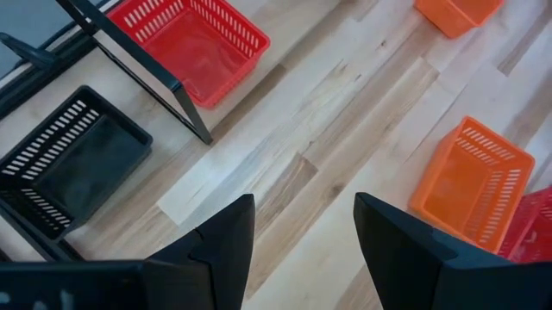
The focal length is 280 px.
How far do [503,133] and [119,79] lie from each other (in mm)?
596

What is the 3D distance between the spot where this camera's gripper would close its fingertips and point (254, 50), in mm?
283

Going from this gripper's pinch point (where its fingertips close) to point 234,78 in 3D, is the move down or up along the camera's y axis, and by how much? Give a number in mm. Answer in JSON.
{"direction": "up", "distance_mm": 108}

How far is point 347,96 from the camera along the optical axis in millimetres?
430

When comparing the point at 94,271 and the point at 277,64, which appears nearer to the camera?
the point at 94,271

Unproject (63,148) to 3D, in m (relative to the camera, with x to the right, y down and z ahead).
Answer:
(-0.281, -0.012, 0.360)

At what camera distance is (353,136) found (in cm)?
41.8

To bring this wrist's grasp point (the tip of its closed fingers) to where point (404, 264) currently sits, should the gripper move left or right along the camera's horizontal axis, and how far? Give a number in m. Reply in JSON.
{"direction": "right", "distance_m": 0.022}

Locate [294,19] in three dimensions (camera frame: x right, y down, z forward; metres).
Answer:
(0.023, -0.198, 0.398)

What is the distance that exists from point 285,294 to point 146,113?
313 millimetres

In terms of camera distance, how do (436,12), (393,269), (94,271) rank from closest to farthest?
(94,271)
(393,269)
(436,12)

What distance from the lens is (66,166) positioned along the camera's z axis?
36.6 centimetres

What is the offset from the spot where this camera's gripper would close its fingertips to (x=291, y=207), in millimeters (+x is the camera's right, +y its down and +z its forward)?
(8, 49, 279)

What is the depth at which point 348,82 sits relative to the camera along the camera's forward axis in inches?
17.15

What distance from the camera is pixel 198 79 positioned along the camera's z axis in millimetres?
364

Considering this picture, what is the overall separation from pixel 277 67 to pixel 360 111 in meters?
0.144

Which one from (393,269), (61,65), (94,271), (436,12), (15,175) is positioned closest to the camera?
(94,271)

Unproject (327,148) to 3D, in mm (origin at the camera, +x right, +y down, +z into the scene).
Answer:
(71, -14, 410)

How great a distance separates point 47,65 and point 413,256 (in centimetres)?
47.9

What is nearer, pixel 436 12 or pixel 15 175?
pixel 15 175

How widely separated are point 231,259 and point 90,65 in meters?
0.443

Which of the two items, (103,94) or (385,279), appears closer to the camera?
(385,279)

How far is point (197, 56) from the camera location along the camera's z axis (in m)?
0.369

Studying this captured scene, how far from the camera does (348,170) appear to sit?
0.407 m

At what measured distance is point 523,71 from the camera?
47.3 centimetres

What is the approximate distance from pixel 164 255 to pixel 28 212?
36.2cm

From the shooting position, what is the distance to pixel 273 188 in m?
0.391
